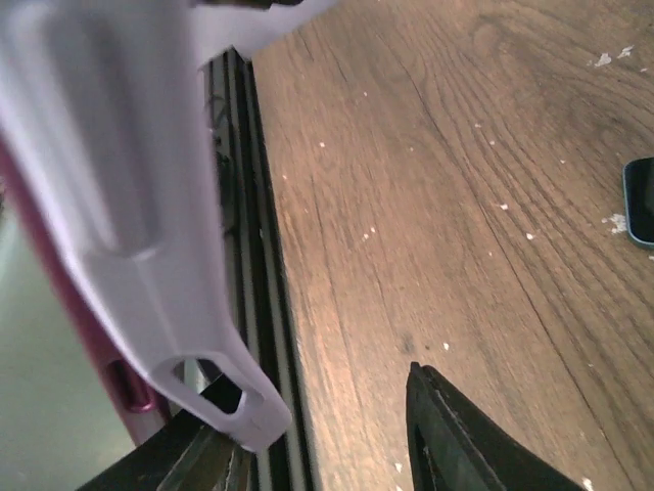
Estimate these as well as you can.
[request] how far away is pixel (460, 184) from the camera in this shot
Give it in centimeters. Roughly is fine. Tell me briefly.
[reply] Around 34 cm.
[request] I want the depth gap: how far behind pixel (554, 456) is pixel (421, 221) (centimeters)? Roughly is fine. Tell me briefly.
[reply] 12 cm more distance.
[request] What's the distance from my viewpoint to pixel (547, 380) (centimeters)? Roughly is fine. Tell me briefly.
[reply] Roughly 25 cm from the viewpoint.
[request] Say which is more distant from the camera: pixel (463, 408) or pixel (539, 136). Tell me briefly.
[reply] Pixel (539, 136).
[request] the depth at pixel (112, 460) (centimeters)? Roughly is fine. Answer in a sentence.
[reply] Its depth is about 36 cm.
[request] Let me check the distance from pixel (463, 408) to pixel (554, 456). Give it in centimeters. Roughly is fine. Tell me briefly.
[reply] Estimated: 21 cm.
